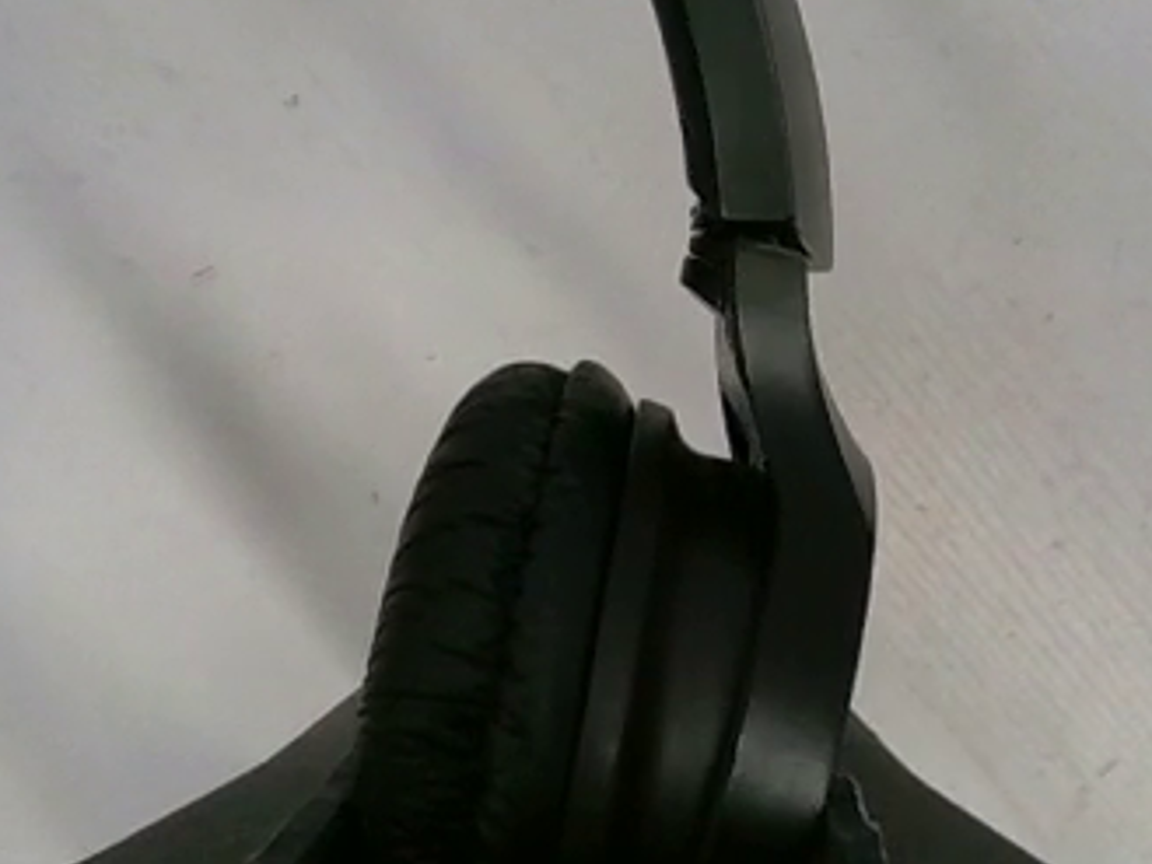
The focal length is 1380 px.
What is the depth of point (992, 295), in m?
0.310
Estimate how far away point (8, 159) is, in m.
0.326
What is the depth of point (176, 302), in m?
0.323
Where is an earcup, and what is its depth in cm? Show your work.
Pixel: (470, 704)
Opposite edges: (358, 730), (568, 768)
Span in the image = √((568 - 358)² + (768 - 730)²) = 213 px
True span ≈ 1.6 cm
Distance from the camera = focal length · true span / span in the image = 1380 · 1.6 / 213 = 10.4 cm
